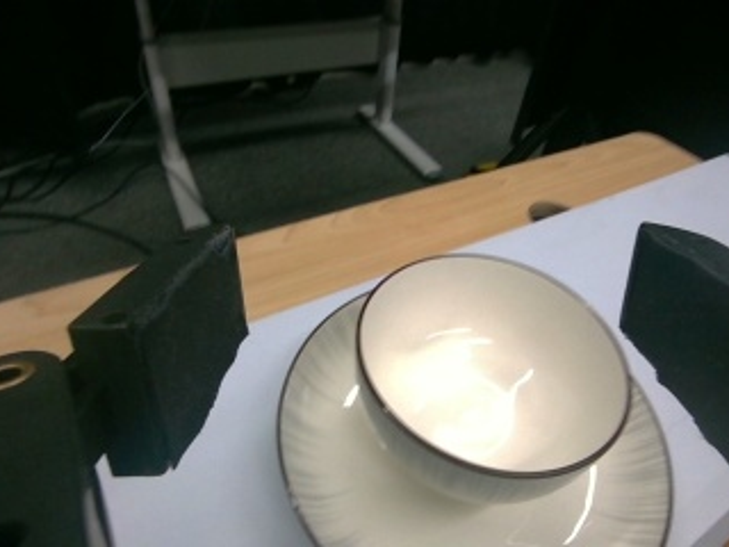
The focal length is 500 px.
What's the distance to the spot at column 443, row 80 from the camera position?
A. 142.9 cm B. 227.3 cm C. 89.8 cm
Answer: B
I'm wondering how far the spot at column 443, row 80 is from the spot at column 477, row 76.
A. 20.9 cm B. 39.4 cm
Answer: A
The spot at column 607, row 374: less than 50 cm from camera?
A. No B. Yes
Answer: B
